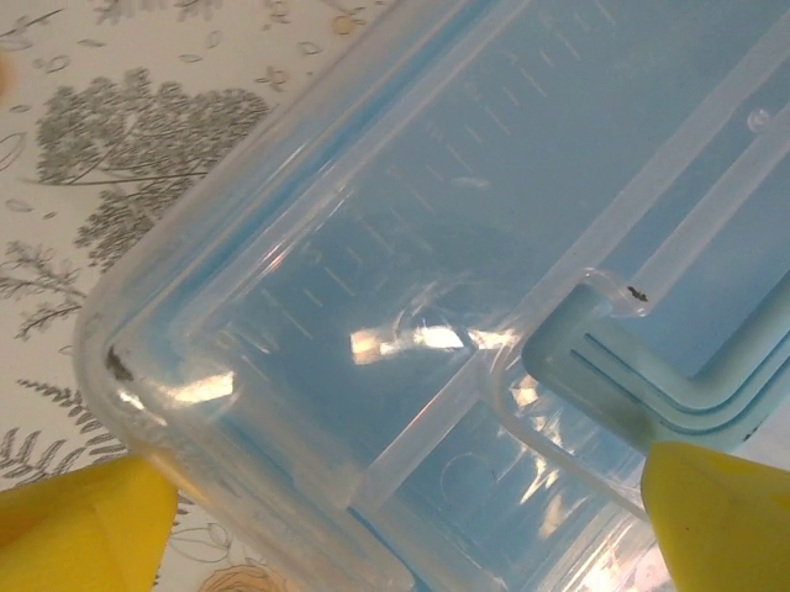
The gripper tips — how far from the lid?
A. 393 mm
B. 62 mm
C. 114 mm
D. 212 mm
Answer:
C
